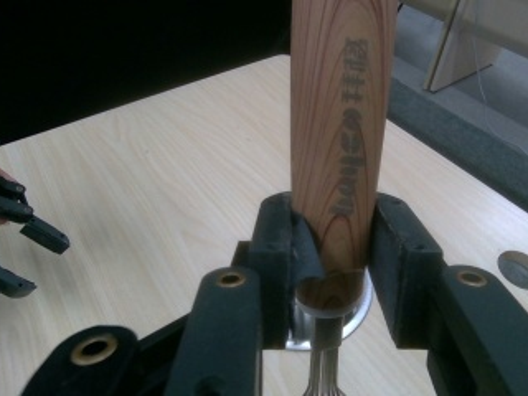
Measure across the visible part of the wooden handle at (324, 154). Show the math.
Real size ~ 2.1 cm
Edge pixels: (291, 153), (380, 156)
Size in the image = sqrt((380 - 291)**2 + (156 - 153)**2) = 89 px
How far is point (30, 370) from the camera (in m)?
0.31
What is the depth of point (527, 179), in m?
1.34
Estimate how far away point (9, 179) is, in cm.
32.1
